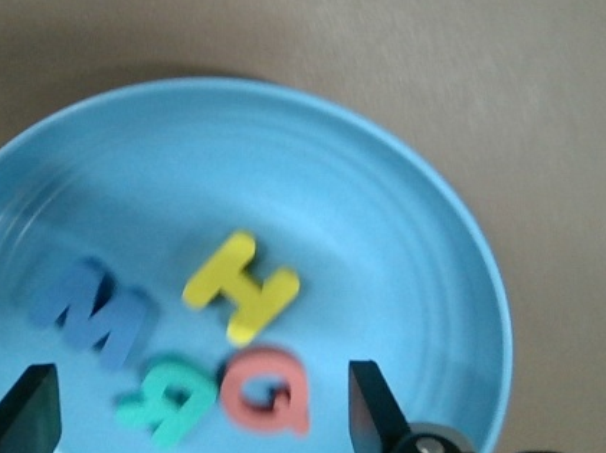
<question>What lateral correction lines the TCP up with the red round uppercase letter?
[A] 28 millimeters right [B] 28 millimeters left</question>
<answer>[A]</answer>
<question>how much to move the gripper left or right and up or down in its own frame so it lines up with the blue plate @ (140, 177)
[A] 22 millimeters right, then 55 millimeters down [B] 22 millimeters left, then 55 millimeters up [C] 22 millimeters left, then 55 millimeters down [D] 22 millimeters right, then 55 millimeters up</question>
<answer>[B]</answer>
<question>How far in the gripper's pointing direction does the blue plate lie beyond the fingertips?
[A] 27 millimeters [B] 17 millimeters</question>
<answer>[A]</answer>
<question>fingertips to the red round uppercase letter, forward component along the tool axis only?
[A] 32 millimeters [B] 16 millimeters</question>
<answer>[A]</answer>
